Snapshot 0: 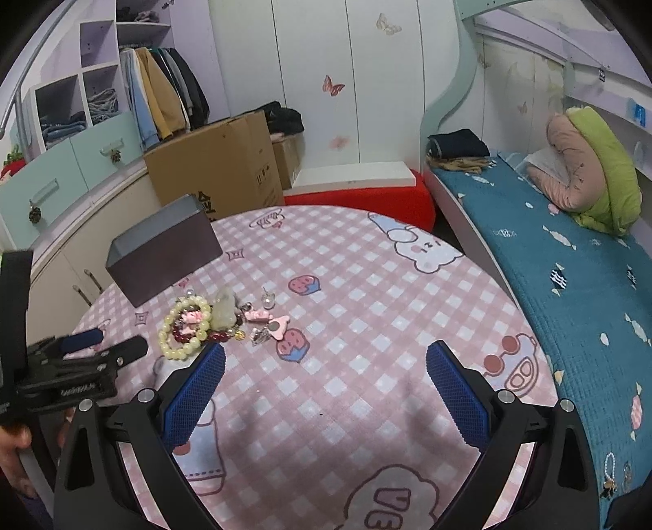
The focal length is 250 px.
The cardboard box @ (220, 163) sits 75.1 cm from the camera.
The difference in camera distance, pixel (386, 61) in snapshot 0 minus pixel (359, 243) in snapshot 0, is 70.5 cm.
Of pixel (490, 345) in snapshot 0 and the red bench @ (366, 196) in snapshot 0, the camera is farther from the red bench @ (366, 196) in snapshot 0.
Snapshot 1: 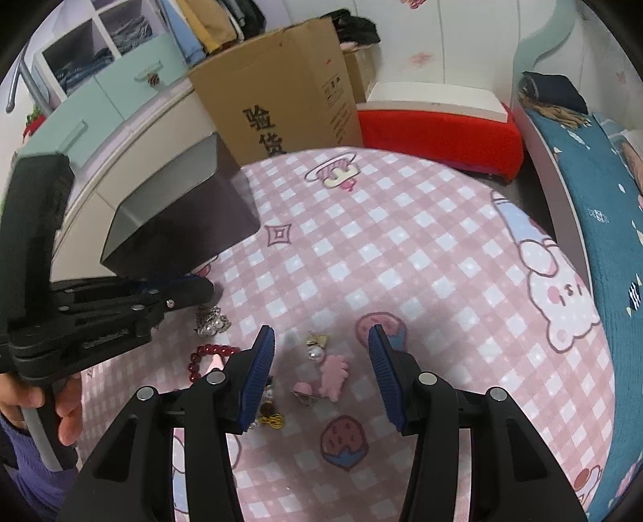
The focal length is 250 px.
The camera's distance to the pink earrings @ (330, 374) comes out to 13.1 cm.
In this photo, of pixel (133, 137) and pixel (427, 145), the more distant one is pixel (427, 145).
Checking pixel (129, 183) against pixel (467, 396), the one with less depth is pixel (467, 396).
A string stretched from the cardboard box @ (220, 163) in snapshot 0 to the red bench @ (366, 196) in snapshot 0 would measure 71.0 cm.
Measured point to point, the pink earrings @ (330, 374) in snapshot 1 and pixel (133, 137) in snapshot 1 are 84.2 cm apart.
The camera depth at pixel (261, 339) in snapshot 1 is 10.5 cm.
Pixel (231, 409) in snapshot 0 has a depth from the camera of 15.4 cm.
